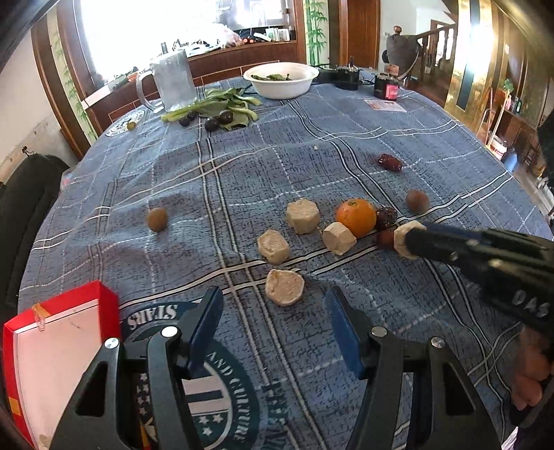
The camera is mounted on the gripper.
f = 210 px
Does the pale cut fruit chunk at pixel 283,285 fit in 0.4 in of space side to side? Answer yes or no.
No.

